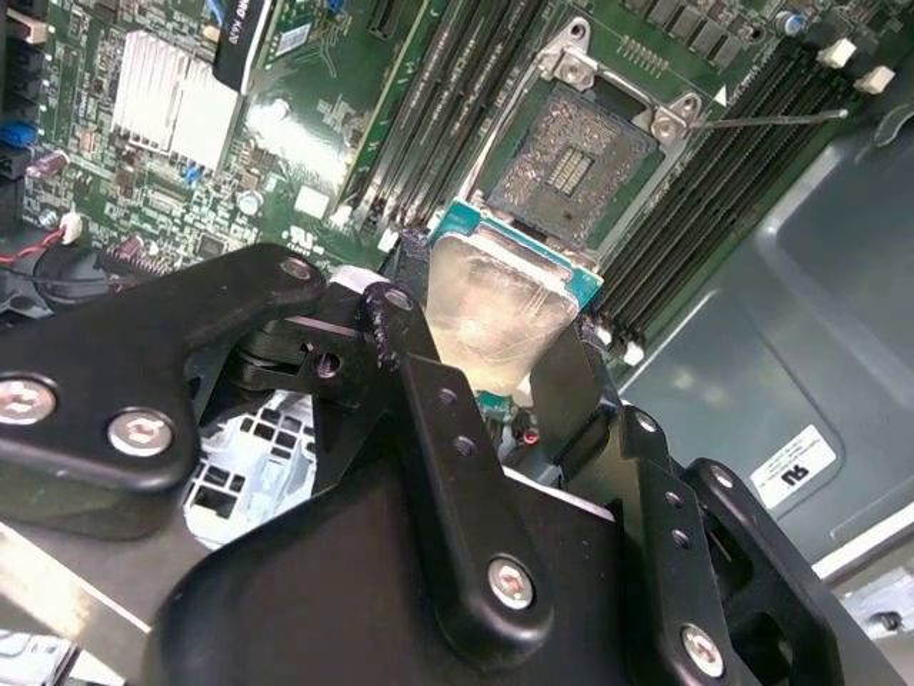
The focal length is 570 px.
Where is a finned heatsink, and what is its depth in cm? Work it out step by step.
Position in the image: (173, 107)
Endpoints: (118, 82), (234, 118)
Span in pixels = √((234 - 118)² + (118 - 82)²) = 121 px
True span ≈ 4.6 cm
Depth = focal length × true span / span in pixels = 570 × 4.6 / 121 = 21.7 cm
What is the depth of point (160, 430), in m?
0.062
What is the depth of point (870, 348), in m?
0.189
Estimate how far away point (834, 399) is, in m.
0.192
